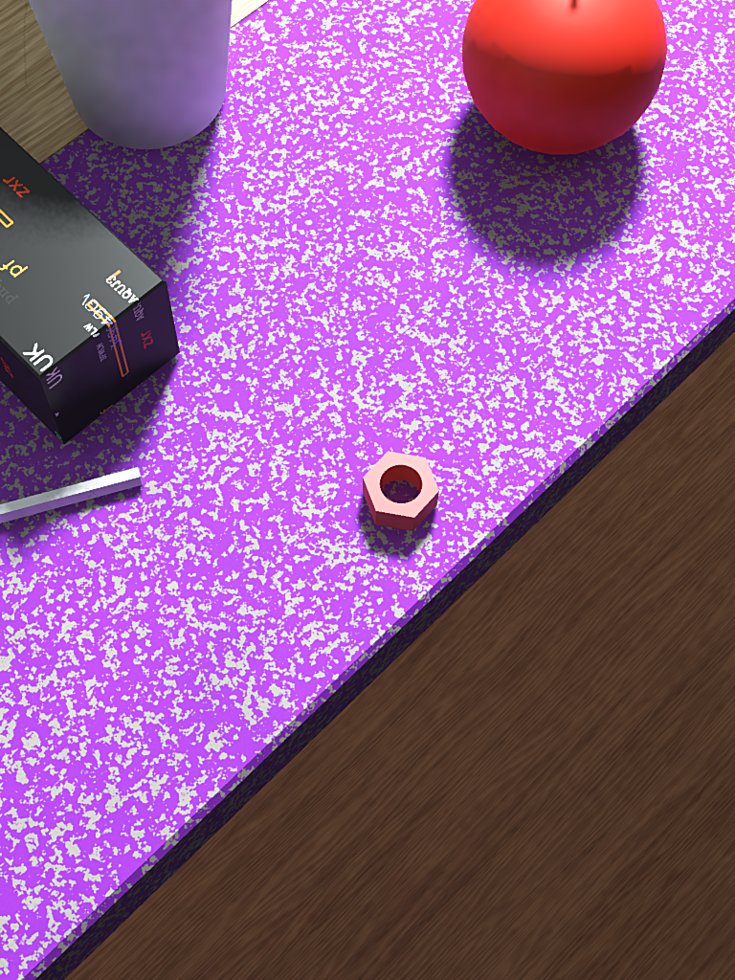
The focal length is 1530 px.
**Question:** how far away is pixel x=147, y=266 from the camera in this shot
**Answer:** ~43.2 centimetres

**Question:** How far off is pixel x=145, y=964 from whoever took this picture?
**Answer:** ~103.4 centimetres

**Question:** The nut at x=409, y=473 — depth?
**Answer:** ~44.6 centimetres

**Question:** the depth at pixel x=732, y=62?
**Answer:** ~51.8 centimetres

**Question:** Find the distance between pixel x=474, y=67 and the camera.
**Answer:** ~47.1 centimetres

